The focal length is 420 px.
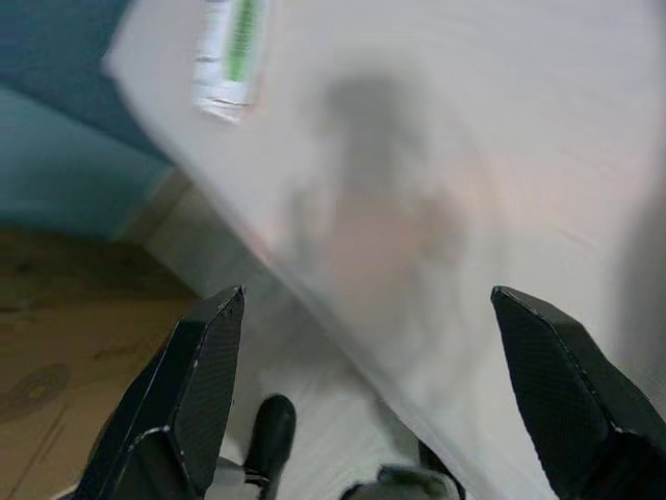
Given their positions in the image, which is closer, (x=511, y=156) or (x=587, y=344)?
(x=587, y=344)

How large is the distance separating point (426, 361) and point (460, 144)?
4.81 inches

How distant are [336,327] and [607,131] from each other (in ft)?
0.589

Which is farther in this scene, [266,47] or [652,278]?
[266,47]

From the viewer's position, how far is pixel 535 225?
21.8cm

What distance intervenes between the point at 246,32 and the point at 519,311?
29.3 centimetres

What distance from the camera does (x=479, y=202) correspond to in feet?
0.751

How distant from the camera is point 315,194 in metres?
0.265

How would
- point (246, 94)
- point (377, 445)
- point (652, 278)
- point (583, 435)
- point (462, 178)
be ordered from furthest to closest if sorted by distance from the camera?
point (377, 445) → point (246, 94) → point (462, 178) → point (652, 278) → point (583, 435)

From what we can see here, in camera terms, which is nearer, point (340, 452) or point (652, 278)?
point (652, 278)

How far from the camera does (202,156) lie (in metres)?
0.310

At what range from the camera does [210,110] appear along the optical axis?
12.03 inches

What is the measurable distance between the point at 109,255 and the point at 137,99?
0.536 meters

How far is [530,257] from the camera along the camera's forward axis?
8.45 inches

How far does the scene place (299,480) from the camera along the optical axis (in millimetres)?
655

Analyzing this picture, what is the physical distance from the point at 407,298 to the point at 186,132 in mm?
210

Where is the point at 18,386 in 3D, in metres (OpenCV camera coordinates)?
(-0.343, 0.157, 0.458)

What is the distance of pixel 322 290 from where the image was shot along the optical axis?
25.2cm

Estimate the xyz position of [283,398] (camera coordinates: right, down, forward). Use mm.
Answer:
(-82, 257, 697)

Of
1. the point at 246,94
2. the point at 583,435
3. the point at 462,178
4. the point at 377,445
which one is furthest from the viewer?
the point at 377,445

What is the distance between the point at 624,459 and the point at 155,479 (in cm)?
7.4

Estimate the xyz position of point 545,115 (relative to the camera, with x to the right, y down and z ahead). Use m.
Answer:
(0.117, -0.070, 0.229)

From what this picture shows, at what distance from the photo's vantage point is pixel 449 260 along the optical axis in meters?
0.228
